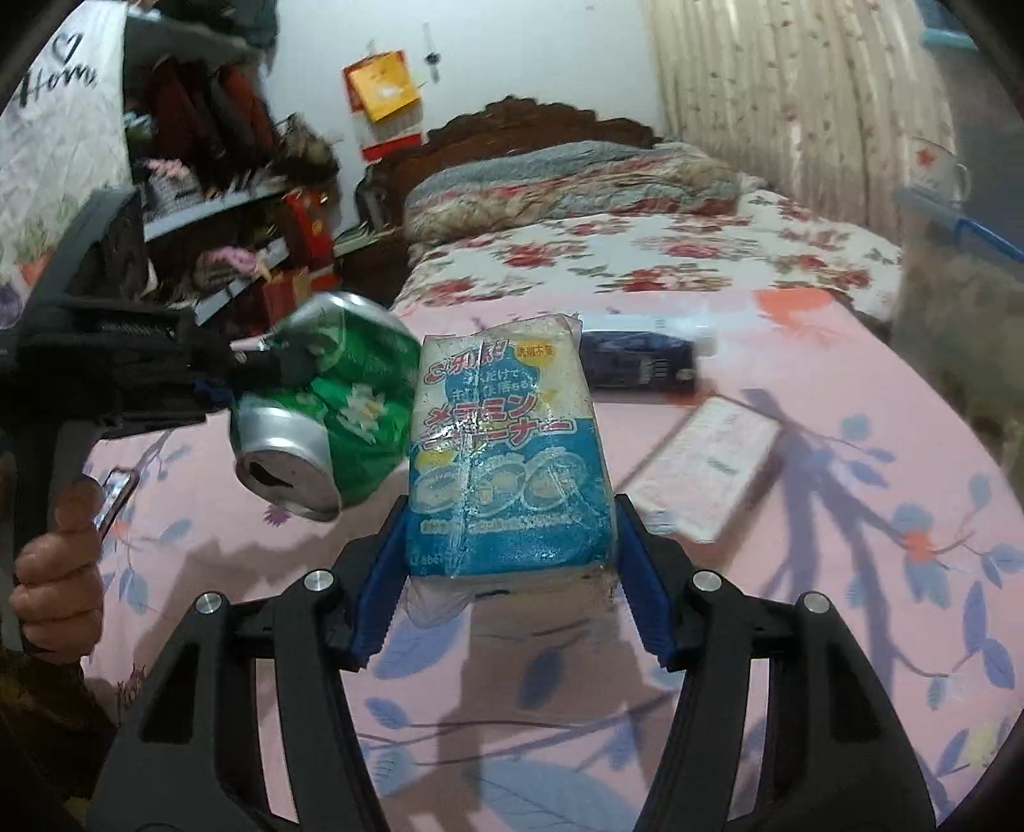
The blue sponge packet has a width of 5.4 cm.
